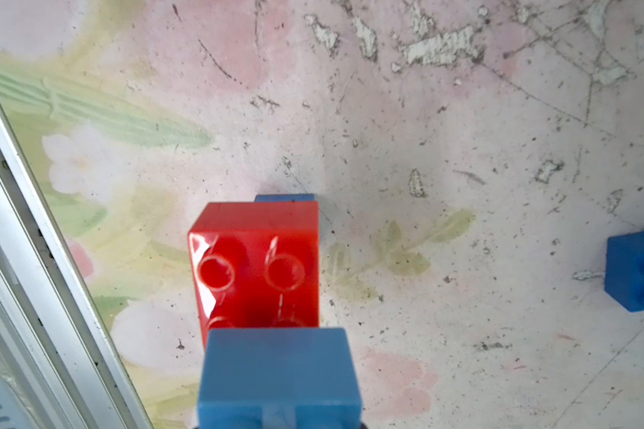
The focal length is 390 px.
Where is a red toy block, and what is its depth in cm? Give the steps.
Pixel: (251, 241)
Edges: (193, 275), (318, 272)
Apparent size = sqrt((318 - 193)**2 + (275 - 272)**2) = 125 px
Physical size ~ 3.0 cm
Depth = focal length * physical size / apparent size = 390 * 3.0 / 125 = 9.4 cm
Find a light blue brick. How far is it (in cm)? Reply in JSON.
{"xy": [279, 386], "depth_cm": 7.8}
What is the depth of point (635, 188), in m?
0.194
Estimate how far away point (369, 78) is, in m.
0.186
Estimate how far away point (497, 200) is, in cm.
20.2
